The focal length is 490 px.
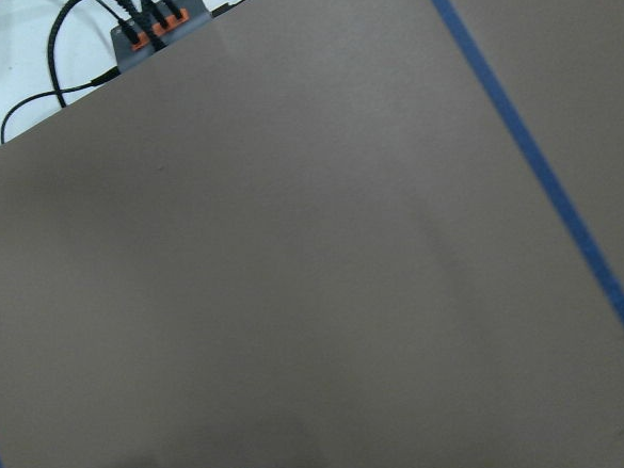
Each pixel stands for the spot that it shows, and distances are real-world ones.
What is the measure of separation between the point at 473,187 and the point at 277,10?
7.14 inches

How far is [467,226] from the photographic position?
0.30 m

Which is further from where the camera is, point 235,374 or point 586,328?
point 235,374

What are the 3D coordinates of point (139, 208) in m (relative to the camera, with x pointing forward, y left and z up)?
(0.340, 0.119, 0.018)

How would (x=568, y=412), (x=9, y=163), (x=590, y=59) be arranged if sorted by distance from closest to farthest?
(x=568, y=412)
(x=590, y=59)
(x=9, y=163)

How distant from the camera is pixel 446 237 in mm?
299

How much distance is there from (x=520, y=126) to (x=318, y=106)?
0.13 metres

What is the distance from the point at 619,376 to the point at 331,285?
0.17 metres

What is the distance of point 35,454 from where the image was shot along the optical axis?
1.067 feet

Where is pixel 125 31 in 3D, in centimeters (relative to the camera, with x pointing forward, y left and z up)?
(42.9, 16.3, 17.7)

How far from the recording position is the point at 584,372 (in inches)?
10.84

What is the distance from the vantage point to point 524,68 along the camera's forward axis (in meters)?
0.31

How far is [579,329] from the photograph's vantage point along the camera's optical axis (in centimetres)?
27.9

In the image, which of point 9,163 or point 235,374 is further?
point 9,163

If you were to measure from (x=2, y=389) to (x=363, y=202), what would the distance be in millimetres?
275

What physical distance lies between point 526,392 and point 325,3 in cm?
27.7

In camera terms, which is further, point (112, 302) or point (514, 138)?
point (112, 302)

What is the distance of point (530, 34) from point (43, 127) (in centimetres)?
34.3

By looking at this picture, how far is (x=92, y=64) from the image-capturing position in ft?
1.57

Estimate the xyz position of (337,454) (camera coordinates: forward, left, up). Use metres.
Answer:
(0.290, -0.015, -0.129)

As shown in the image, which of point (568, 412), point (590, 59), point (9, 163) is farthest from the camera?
point (9, 163)

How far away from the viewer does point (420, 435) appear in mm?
283

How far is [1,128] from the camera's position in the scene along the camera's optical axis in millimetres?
490
